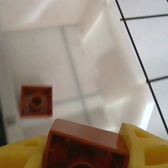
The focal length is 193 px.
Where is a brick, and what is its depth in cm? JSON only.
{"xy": [85, 139], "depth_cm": 6.7}
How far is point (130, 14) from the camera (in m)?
0.298
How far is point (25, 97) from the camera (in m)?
0.193
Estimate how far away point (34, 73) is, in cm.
22.5
